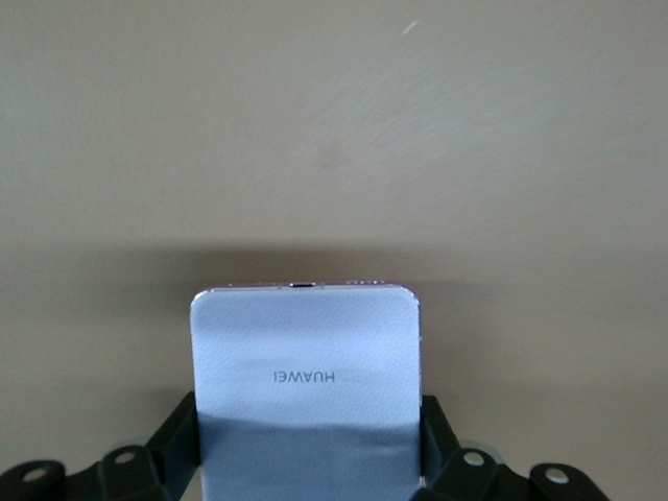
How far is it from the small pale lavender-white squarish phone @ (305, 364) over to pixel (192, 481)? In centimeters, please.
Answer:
About 9.4 cm
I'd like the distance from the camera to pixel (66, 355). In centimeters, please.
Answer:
About 17.0 cm
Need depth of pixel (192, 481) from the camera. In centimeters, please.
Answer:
About 17.2 cm
